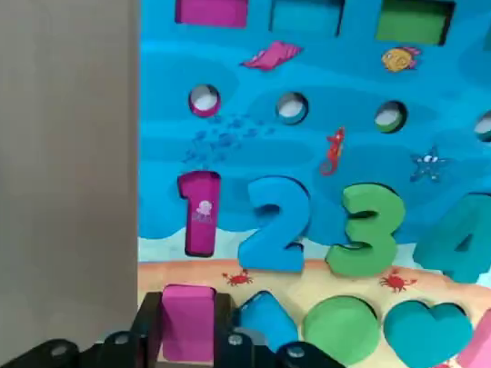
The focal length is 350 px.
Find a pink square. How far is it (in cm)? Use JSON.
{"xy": [188, 324], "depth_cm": 14.4}
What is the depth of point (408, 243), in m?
0.14
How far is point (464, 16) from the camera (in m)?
0.11
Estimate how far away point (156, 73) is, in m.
0.12
